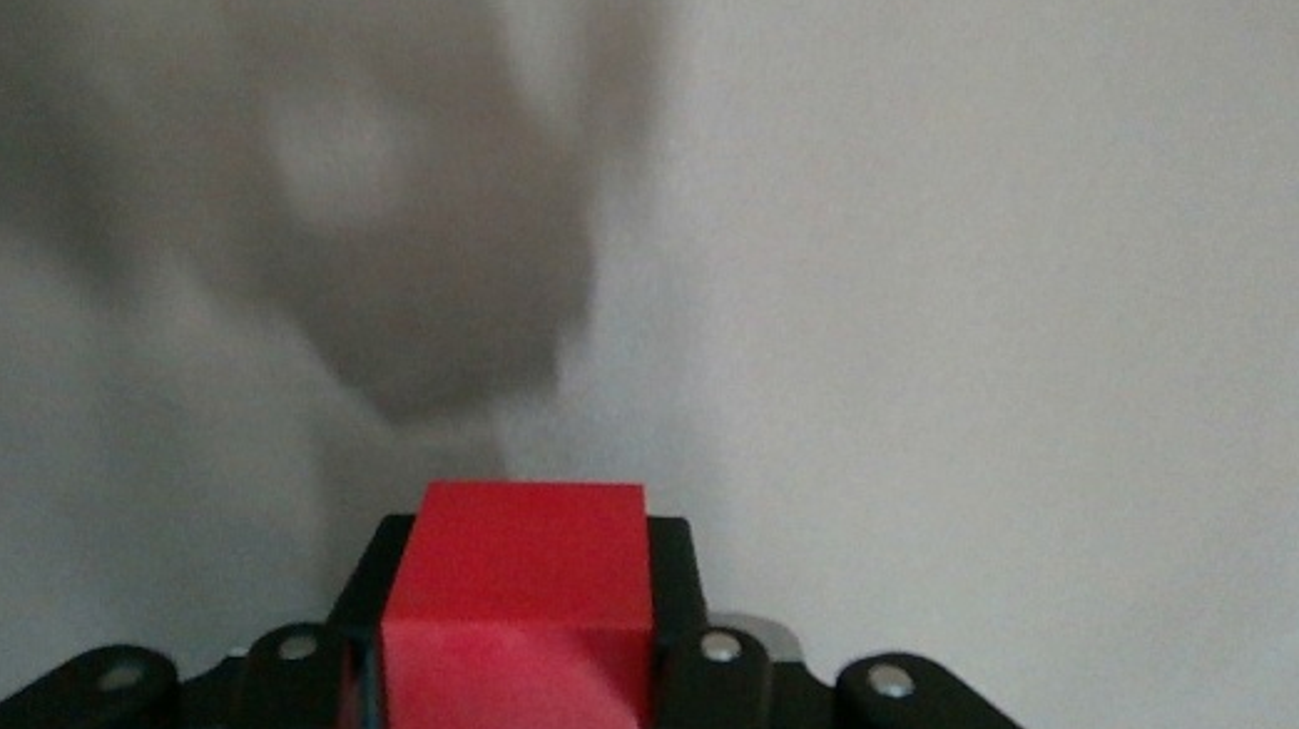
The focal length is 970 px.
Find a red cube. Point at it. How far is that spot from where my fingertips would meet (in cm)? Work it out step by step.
Where the fingertips would meet: at (534, 614), depth: about 16.4 cm
Red cube: at (521, 658), depth: about 11.5 cm
Forward = object depth - fingertip depth = 11.5 - 16.4 = -4.9 cm
Right of the fingertips: about 0.2 cm
Down from the fingertips: about -1.3 cm
Distance = sqrt(forward^2 + right^2 + down^2) = sqrt((-4.9)^2 + 0.2^2 + (-1.3)^2) = 5.1 cm
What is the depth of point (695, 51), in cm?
17.1
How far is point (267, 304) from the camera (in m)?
0.180
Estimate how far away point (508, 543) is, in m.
0.129
